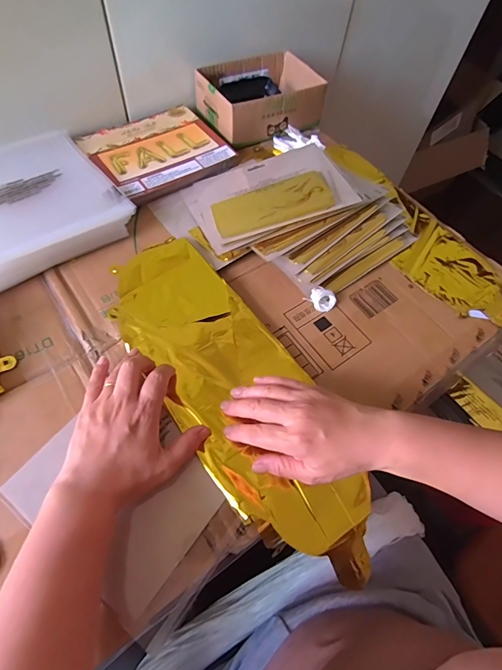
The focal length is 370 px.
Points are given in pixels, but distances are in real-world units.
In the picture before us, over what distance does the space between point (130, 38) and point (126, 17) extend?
0.029m

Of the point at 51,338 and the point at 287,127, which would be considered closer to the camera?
the point at 51,338

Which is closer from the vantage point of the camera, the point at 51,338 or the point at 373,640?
the point at 373,640

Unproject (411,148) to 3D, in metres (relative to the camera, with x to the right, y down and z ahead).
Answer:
(0.616, -0.713, 1.397)

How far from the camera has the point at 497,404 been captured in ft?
2.557

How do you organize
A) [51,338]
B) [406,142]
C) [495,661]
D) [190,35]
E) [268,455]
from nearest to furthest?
[495,661] → [268,455] → [51,338] → [190,35] → [406,142]

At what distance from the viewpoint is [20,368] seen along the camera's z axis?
0.389 metres

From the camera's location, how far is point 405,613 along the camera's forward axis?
39.3 centimetres

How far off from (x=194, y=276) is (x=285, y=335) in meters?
0.136

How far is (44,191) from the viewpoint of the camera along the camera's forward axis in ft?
1.624

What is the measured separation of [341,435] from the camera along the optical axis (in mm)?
317

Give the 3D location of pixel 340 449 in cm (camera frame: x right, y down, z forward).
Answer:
(7.7, 9.9, 31.4)

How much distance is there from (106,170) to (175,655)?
2.066 feet

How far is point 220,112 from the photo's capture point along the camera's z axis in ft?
1.922

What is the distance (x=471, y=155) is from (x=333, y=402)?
1.873 meters

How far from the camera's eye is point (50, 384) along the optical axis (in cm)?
37.9

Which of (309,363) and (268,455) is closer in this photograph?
(268,455)

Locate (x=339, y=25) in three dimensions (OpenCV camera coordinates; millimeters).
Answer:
(175, -611, 720)

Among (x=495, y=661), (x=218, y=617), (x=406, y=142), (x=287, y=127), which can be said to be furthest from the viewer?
(x=406, y=142)

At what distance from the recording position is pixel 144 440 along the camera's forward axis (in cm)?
31.9

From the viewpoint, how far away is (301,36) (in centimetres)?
74.3

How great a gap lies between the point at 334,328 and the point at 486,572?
1.713 ft

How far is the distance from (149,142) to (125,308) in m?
0.311
